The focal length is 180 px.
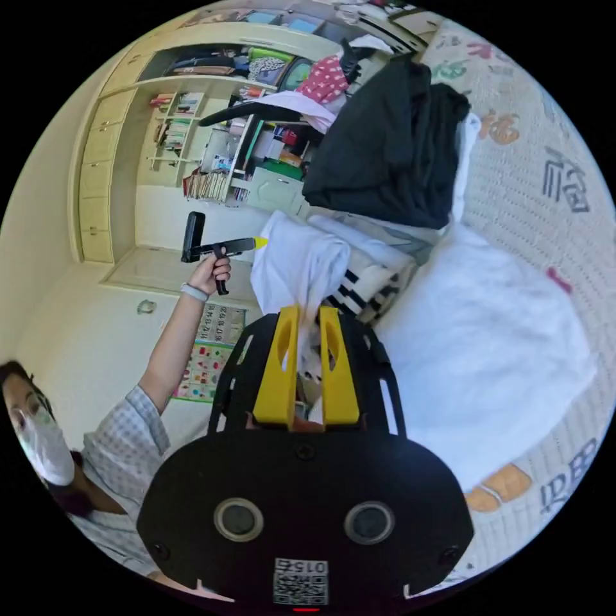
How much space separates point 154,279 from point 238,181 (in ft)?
4.203

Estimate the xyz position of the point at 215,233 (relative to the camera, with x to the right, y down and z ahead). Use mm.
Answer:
(-1104, -933, 1833)

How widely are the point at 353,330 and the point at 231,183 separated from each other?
1.820 meters

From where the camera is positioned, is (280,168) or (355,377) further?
(280,168)

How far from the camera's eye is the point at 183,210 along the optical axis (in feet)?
5.131

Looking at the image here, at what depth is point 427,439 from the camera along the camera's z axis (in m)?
0.100

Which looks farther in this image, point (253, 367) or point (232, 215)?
point (232, 215)

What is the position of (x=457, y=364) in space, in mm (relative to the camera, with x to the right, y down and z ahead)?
(97, 34, 92)

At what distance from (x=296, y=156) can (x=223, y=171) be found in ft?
2.294

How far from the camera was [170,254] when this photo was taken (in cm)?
181.8

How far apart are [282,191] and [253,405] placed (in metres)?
1.799

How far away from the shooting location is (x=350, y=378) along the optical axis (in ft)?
0.237

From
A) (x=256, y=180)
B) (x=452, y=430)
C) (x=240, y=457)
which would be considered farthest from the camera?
(x=256, y=180)

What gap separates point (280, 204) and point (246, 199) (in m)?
0.323

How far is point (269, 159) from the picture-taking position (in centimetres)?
131.4

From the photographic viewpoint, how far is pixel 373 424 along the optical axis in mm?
56

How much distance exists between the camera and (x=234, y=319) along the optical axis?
154.2 cm

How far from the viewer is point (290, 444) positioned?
4.6 cm

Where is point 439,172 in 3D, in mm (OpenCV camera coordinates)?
(121, -131, 111)

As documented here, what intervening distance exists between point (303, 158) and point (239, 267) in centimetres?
147.3

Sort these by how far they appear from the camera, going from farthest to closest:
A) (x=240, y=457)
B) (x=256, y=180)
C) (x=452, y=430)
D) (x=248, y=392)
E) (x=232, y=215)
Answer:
(x=232, y=215) > (x=256, y=180) > (x=452, y=430) > (x=248, y=392) > (x=240, y=457)

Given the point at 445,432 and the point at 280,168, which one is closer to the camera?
the point at 445,432
